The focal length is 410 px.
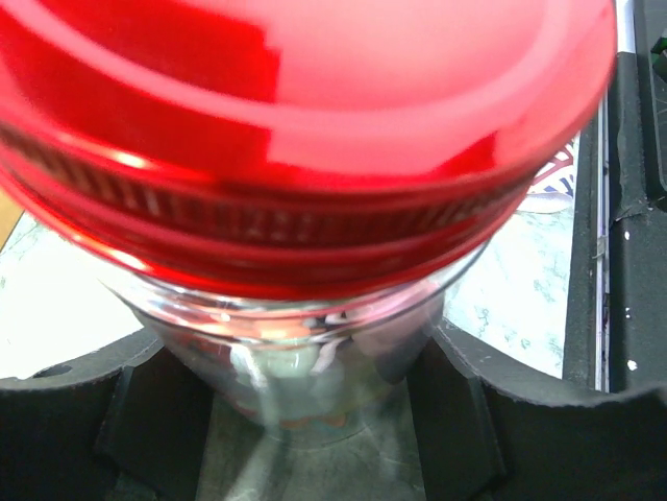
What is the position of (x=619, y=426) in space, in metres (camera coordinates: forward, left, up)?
(0.041, -0.029, -0.018)

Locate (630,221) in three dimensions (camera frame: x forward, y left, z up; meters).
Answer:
(0.175, -0.129, 0.014)

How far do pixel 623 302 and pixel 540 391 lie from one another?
0.12 m

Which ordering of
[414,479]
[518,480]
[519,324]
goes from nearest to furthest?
[518,480] < [414,479] < [519,324]

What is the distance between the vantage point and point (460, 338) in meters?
0.10

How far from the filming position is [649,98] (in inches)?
8.31

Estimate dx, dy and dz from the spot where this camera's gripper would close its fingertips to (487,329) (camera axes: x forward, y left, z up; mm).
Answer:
(1, -63, -10)

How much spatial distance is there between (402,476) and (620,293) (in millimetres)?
112

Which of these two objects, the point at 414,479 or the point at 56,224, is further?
the point at 414,479

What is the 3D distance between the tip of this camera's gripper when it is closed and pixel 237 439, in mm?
53

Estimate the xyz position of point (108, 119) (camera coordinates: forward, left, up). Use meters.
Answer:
(0.038, 0.021, 0.013)

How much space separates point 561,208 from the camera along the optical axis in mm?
171

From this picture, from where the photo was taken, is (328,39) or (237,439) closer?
(328,39)

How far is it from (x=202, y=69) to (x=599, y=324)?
17.0 centimetres

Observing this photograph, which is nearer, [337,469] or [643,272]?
[337,469]

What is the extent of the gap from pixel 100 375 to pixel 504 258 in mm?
147

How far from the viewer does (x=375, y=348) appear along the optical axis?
7.1cm

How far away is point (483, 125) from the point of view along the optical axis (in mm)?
42

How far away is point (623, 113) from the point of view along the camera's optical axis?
21.2 centimetres

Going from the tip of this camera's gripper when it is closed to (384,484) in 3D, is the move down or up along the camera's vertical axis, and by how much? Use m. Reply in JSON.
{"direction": "down", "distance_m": 0.054}

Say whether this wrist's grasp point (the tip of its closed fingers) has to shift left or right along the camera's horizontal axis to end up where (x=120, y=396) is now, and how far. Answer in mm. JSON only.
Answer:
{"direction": "left", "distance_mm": 32}

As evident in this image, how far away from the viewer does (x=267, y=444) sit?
13.0 centimetres

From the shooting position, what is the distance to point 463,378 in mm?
79

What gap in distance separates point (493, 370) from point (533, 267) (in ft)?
0.33

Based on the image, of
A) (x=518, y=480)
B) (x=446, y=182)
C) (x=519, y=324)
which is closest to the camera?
(x=446, y=182)

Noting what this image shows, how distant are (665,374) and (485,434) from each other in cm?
11.7

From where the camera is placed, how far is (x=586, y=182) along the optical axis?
196 mm
